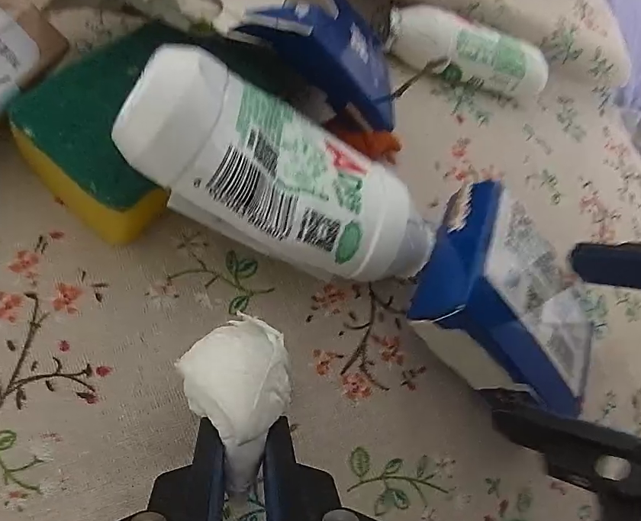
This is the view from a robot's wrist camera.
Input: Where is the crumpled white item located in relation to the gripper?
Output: The crumpled white item is held between the jaws of the gripper.
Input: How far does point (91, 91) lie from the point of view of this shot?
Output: 0.133 m.
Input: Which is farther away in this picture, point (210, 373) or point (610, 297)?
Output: Point (610, 297).
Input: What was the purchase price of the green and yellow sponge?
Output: The price of the sponge cannot be determined from the photo.
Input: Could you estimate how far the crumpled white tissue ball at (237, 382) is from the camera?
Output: 0.112 m.
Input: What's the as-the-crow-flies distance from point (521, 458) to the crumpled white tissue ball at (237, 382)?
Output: 0.134 m.
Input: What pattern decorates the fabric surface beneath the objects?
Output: Floral sprigs with leaves
